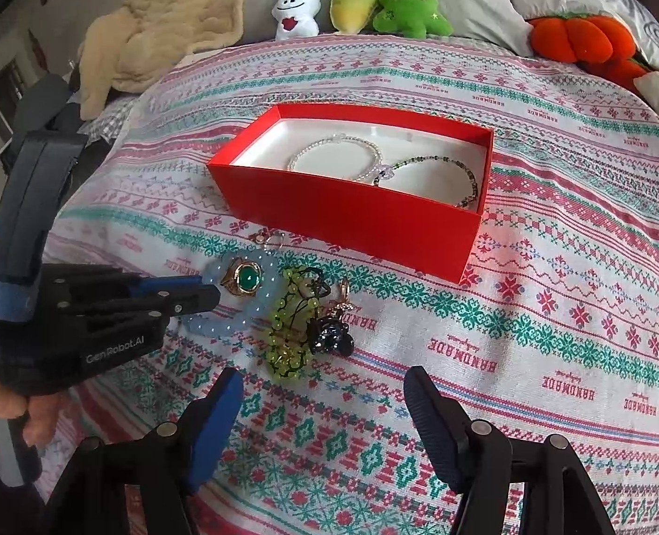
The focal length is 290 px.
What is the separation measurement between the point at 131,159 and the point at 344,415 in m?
0.431

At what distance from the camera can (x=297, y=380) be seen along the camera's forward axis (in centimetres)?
14.4

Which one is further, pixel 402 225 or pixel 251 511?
pixel 402 225

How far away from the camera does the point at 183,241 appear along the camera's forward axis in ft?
0.734

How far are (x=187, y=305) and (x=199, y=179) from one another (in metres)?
0.156

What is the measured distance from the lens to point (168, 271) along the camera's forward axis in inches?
8.29

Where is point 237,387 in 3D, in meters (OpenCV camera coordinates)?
(-0.035, 0.045, 0.100)

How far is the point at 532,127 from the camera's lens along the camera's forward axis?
9.44 inches

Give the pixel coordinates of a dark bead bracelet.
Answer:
(440, 174)

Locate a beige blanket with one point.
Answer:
[159, 30]

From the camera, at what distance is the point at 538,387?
11.5cm

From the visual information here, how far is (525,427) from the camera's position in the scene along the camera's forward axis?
0.351ft

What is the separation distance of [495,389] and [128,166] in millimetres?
460

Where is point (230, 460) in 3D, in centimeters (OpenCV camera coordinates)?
(-5.0, 9.6, 11.6)

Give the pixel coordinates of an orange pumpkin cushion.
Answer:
[579,38]

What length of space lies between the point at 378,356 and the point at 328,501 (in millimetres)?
78

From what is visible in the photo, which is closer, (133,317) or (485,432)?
(485,432)

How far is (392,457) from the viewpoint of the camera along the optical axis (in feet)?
0.362

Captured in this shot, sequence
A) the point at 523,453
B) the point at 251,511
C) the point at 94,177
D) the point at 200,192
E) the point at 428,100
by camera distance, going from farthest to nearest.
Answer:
the point at 94,177 → the point at 428,100 → the point at 200,192 → the point at 251,511 → the point at 523,453

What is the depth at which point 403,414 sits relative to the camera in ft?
0.413
